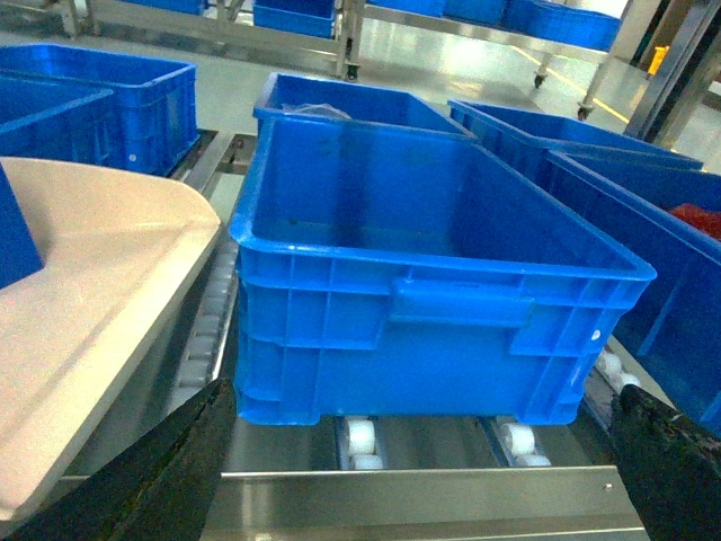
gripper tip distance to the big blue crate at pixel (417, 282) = 0.219 m
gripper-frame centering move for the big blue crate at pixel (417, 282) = right by 0.023 m / down by 0.091 m
